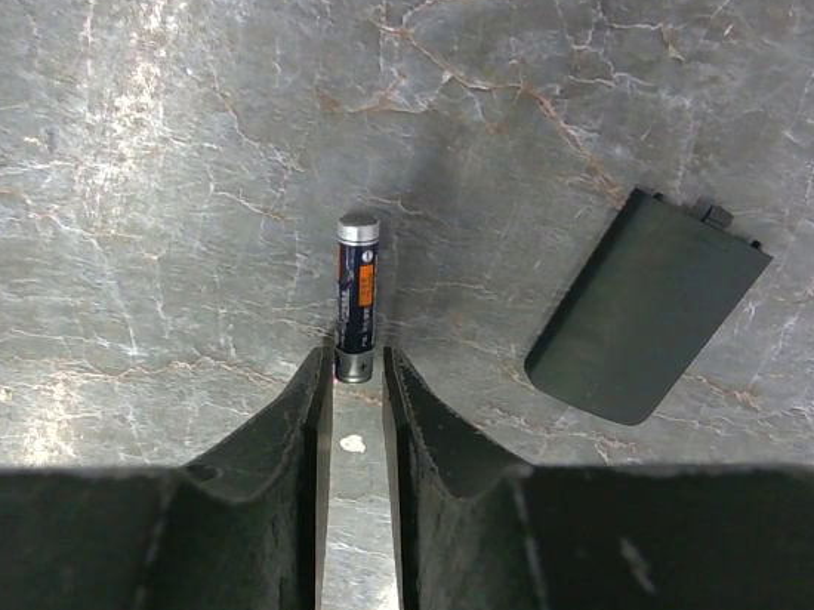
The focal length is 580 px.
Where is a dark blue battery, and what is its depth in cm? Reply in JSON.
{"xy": [357, 293], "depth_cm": 13.9}
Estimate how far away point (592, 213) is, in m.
0.14
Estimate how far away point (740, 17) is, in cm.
12.2
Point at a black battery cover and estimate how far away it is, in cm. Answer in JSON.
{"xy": [644, 305], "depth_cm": 14.4}
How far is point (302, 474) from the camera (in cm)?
8.4
